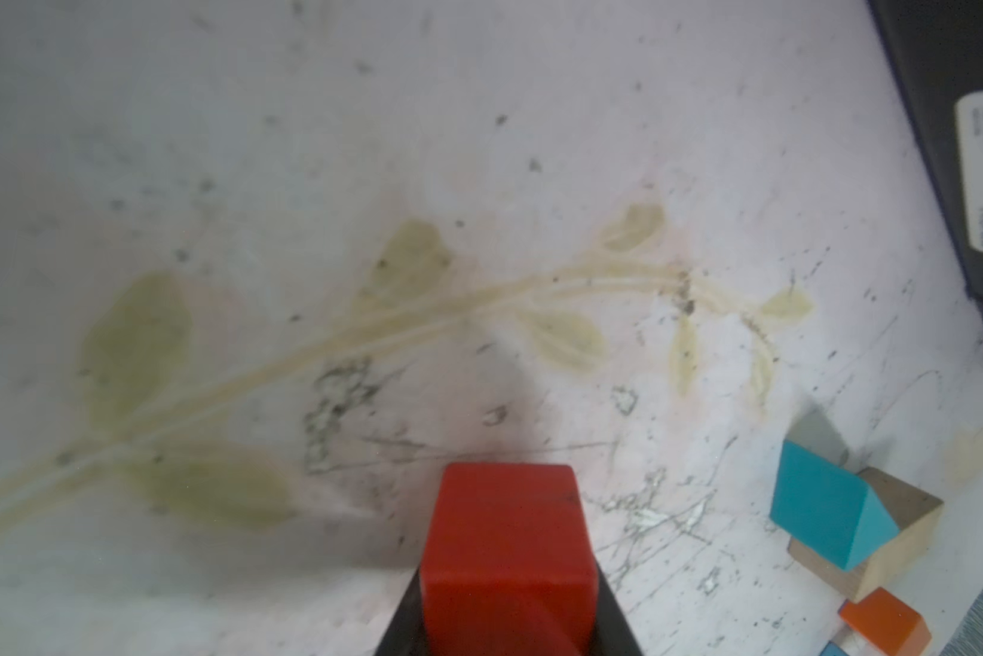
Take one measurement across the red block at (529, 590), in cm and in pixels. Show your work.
Real span ≈ 2.9 cm
Opposite edges: (422, 590), (597, 590)
Span in the image = 597 - 422 = 175 px
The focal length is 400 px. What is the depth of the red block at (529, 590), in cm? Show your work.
Depth = focal length · real span / span in the image = 400 · 2.9 / 175 = 6.6 cm
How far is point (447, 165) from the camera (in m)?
0.076
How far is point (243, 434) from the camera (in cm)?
7.5
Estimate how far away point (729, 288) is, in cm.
12.1
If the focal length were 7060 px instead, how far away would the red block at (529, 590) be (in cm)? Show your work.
Depth = focal length · real span / span in the image = 7060 · 2.9 / 175 = 117.0 cm
